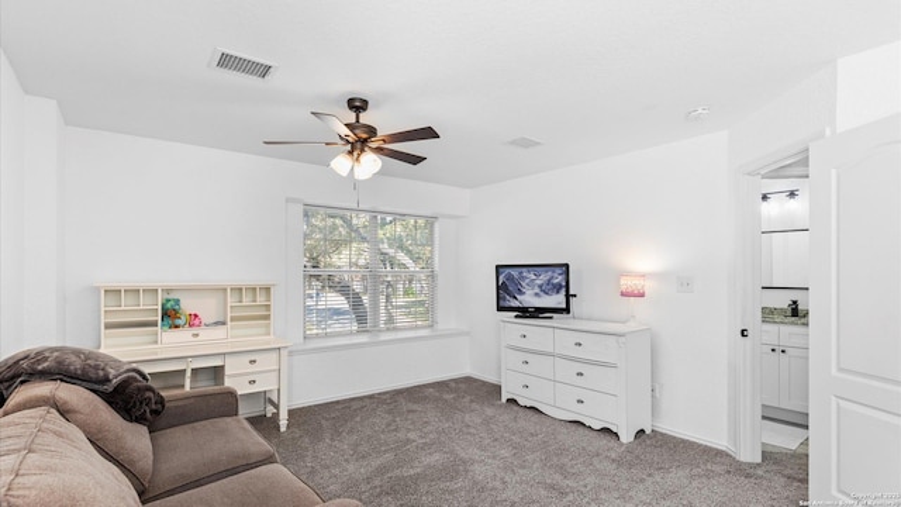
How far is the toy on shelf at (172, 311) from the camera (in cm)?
367.4
